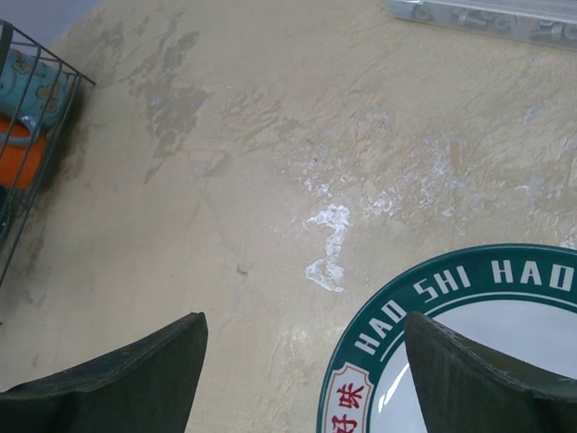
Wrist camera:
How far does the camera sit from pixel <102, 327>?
Approx. 16.2 in.

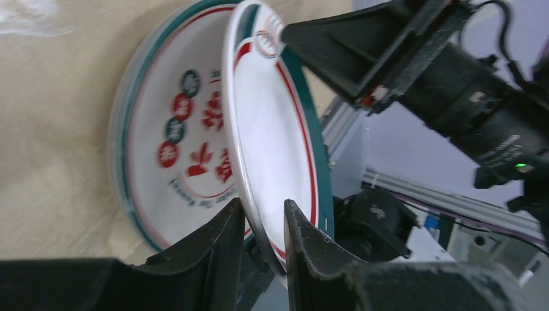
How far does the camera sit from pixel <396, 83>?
Approx. 7.5 in.

